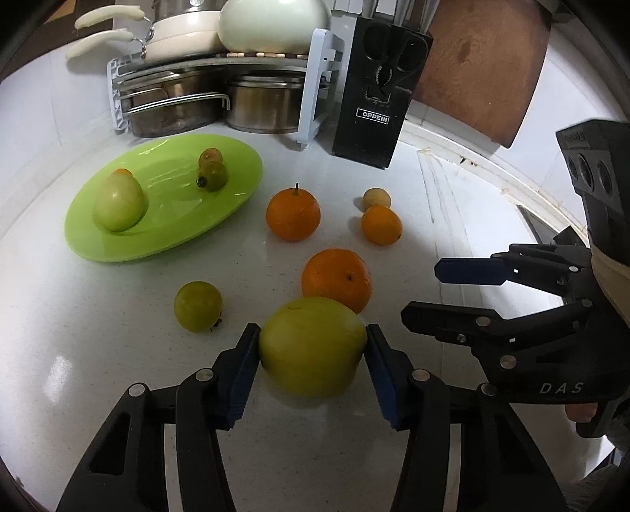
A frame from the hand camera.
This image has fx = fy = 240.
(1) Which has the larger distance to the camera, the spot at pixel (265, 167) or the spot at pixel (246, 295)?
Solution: the spot at pixel (265, 167)
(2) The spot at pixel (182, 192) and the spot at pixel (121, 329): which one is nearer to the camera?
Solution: the spot at pixel (121, 329)
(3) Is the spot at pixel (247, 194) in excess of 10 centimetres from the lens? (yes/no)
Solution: yes
